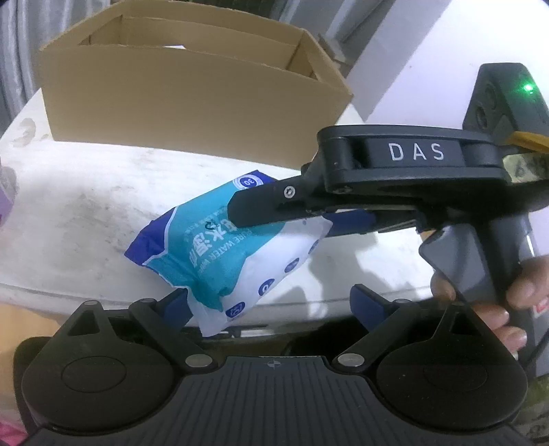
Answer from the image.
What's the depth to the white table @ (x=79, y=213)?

17.6 cm

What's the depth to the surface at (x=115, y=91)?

16.6 cm

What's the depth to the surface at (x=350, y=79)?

94.6 cm

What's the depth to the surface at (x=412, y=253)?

30.8 cm

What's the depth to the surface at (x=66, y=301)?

13.6 cm

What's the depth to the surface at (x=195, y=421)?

3.7 cm

